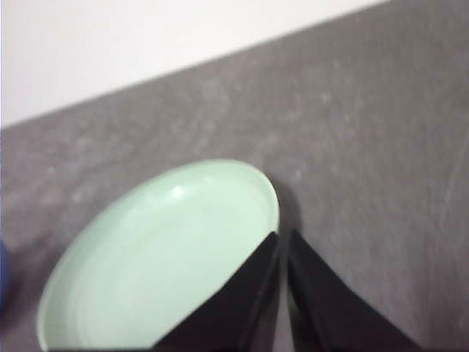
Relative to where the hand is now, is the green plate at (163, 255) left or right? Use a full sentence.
Compared with the jaws, the green plate at (163, 255) is off to the left.
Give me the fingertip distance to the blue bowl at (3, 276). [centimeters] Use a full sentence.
The straight-line distance between the gripper tips and the blue bowl at (3, 276) is 33.7 centimeters.
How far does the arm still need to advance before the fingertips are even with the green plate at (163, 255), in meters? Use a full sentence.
In the gripper's forward direction, the gap from the tips to the green plate at (163, 255) measures 0.172 meters.
